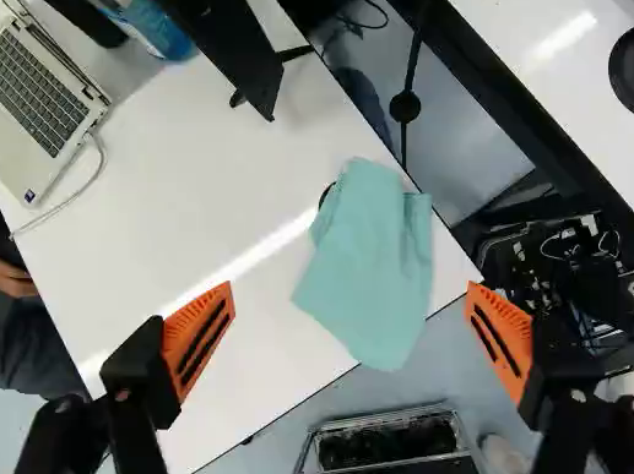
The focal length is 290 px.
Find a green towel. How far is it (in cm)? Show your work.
Location: (364, 285)
Edge pixels: (348, 348), (395, 171)
Span in pixels = sqrt((395 - 348)^2 + (348 - 171)^2) = 183 px
Actual span ≈ 24.6 cm
Distance = focal length * actual span / span in pixels = 290 * 24.6 / 183 = 39.0 cm
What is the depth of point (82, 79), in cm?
48.7
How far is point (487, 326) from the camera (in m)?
0.15
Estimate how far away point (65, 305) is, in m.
0.46
